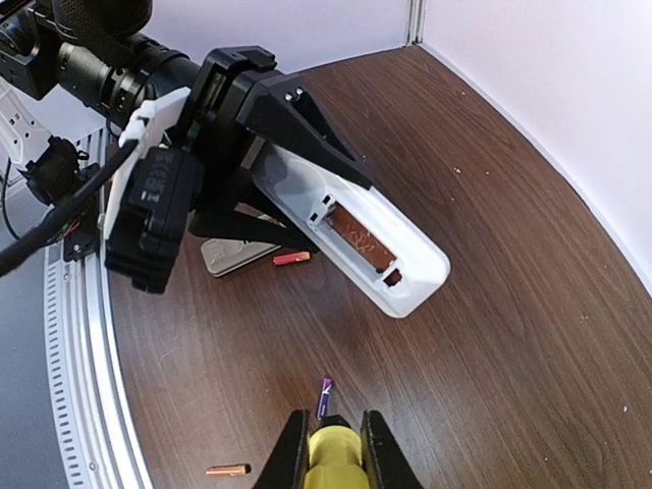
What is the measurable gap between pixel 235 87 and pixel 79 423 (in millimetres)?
433

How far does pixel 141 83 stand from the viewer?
0.152 m

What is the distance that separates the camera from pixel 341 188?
182mm

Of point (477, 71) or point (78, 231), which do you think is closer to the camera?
point (78, 231)

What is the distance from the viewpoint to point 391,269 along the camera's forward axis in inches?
7.19

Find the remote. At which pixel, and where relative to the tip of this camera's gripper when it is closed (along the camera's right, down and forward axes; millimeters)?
(359, 242), offset (14, -54, 99)

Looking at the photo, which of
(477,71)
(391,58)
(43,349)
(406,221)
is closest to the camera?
(406,221)

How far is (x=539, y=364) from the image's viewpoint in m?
0.336

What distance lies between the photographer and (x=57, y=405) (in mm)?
317

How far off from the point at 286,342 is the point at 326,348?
4.4cm

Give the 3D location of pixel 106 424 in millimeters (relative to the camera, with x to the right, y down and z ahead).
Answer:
(-269, 217, 313)

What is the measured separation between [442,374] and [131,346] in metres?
0.367

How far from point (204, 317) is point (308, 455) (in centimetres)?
35.0

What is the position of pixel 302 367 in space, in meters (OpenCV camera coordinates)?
(-0.031, 0.134, 0.353)

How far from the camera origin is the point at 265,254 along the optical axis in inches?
16.53

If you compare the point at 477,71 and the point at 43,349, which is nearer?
the point at 43,349

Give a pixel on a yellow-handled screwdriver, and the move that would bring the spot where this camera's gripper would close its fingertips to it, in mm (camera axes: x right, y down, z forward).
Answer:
(334, 455), offset (-1, -7, -25)

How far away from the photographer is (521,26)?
1.471 ft

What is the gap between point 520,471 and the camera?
0.907 feet
